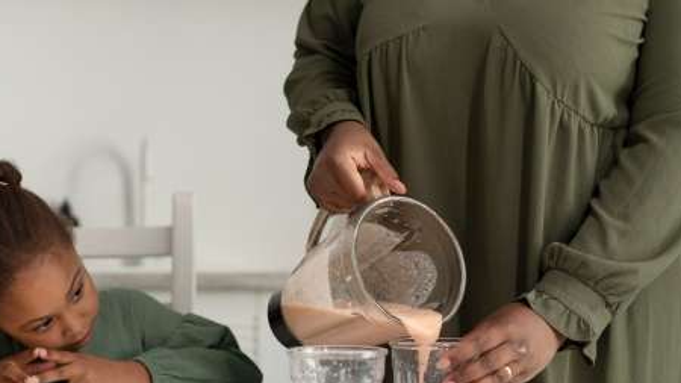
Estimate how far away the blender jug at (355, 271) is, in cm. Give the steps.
Edge pixels: (270, 299), (463, 298)
True size ~ 18.5 cm
Size in the image = sqrt((463 - 270)**2 + (299 - 298)**2) = 193 px
Focal length ~ 1190 px
Depth = focal length * true size / size in the image = 1190 * 18.5 / 193 = 114.1 cm
